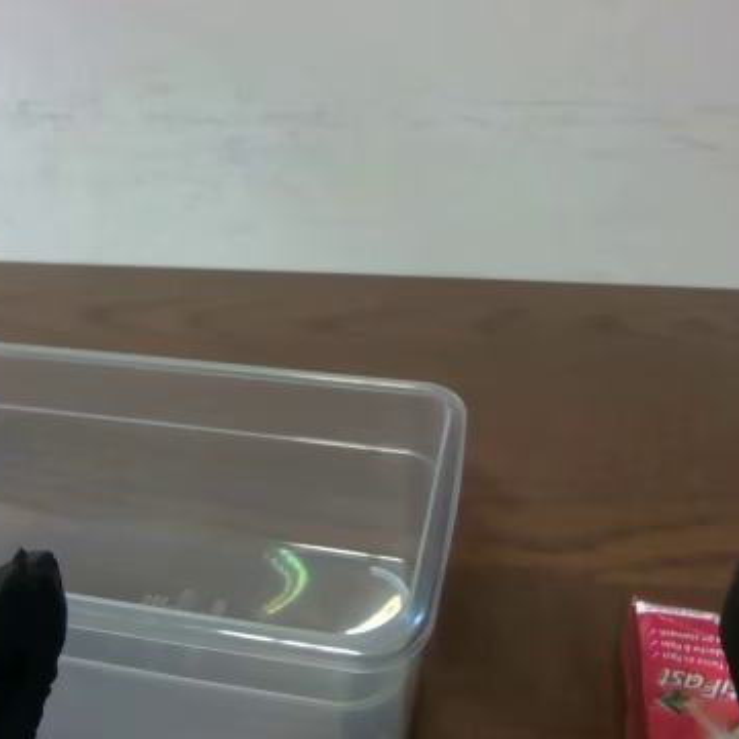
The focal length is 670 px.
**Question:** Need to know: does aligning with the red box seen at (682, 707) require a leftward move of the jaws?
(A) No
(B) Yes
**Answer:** A

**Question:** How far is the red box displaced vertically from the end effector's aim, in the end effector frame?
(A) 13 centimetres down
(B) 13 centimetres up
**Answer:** A

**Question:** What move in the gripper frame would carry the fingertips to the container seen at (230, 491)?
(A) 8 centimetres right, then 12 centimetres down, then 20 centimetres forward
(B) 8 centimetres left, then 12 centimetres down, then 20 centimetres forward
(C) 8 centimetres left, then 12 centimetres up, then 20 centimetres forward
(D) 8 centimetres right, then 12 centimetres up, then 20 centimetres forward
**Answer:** B

